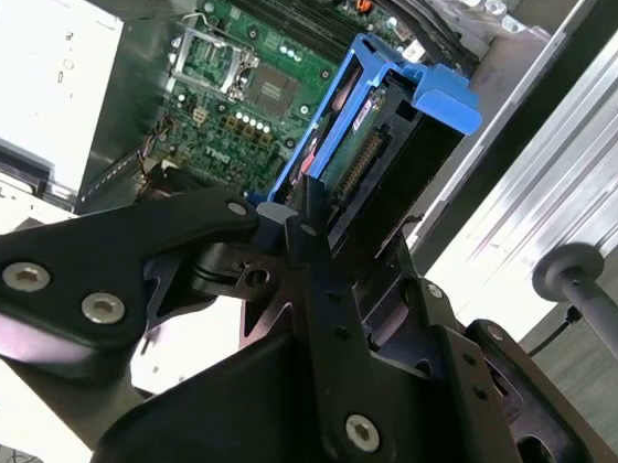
What gripper opening do I need for the processor chip @ (273, 90)? 1.6 inches
